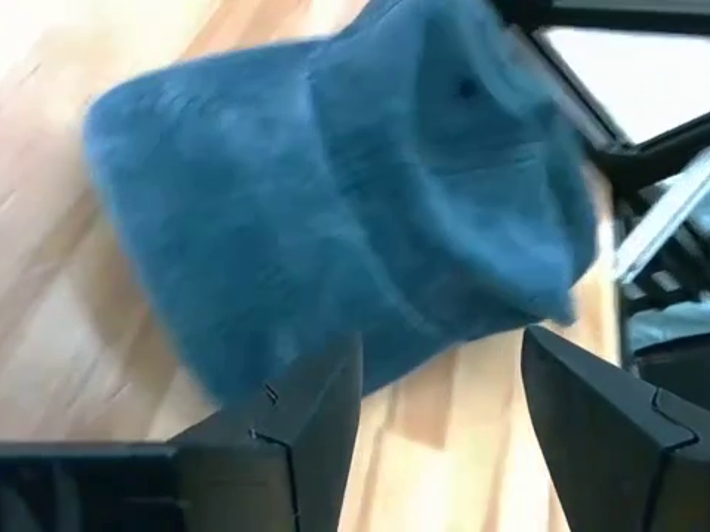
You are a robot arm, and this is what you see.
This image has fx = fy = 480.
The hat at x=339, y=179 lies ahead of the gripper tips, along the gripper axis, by 69 mm.
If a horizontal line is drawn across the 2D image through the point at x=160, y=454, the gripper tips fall above it.
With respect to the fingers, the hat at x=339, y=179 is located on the left.
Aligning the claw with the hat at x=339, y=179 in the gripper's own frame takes 31 mm to the left and 28 mm up.
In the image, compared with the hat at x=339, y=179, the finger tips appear lower.
